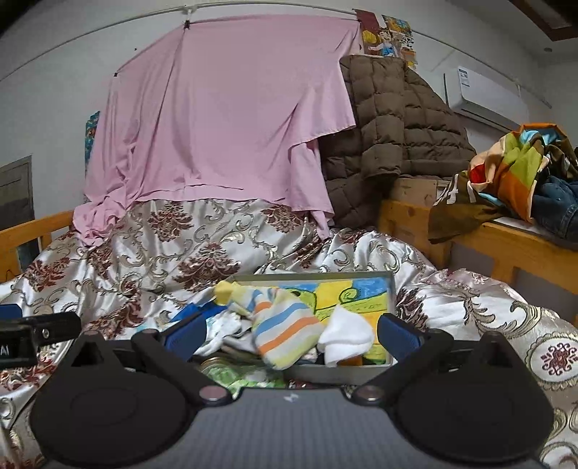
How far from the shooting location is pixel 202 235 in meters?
0.737

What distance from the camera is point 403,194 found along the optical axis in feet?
2.301

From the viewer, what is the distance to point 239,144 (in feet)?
3.547

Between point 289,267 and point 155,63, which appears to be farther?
point 155,63

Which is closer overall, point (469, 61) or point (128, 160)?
point (128, 160)

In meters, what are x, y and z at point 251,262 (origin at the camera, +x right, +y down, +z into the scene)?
(-0.104, 0.033, 0.684)

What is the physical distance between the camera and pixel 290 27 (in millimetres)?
1012

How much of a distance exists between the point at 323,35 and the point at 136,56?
0.968 meters

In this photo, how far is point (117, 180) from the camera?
101.3 cm

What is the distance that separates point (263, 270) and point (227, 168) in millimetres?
599

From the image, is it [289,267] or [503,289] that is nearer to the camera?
[503,289]

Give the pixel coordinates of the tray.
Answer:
(389, 289)

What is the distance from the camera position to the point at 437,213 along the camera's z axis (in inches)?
19.94

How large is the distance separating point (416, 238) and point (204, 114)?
98.9 centimetres

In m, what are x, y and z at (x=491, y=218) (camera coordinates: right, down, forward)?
(0.359, -0.057, 0.384)

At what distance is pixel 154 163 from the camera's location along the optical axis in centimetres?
102.9

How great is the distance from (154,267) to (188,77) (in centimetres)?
93.8

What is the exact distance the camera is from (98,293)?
506mm
